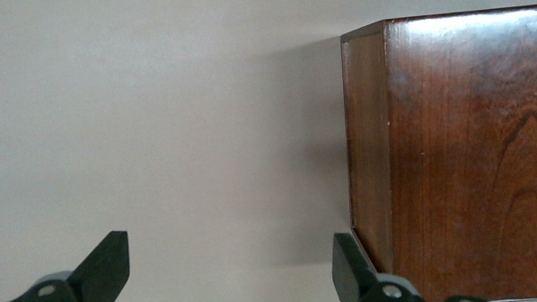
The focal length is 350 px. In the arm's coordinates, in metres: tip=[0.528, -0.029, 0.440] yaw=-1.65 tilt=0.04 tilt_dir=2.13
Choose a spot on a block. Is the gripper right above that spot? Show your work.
Block: pixel (440, 88)
Going straight down, the gripper lands at: (255, 126)
Error right in the image ≈ 0.210 m
Error up in the image ≈ 0.068 m
Image right, in the arm's axes = (cos(yaw), sin(yaw)) = (cos(-1.65), sin(-1.65)) = (-0.079, -0.997)
Image up, in the arm's axes = (-sin(yaw), cos(yaw)) = (0.997, -0.079)
Move = error right * image right + error up * image up = 0.210 * (-0.079, -0.997) + 0.068 * (0.997, -0.079) = (0.051, -0.215) m
Target = tip + move = (0.528, -0.029) + (0.051, -0.215) = (0.579, -0.244) m
Length of the move = sqrt(0.051^2 + (-0.215)^2) = 0.221 m
Lined up (within 0.02 m)? 0.221 >= 0.02, so no
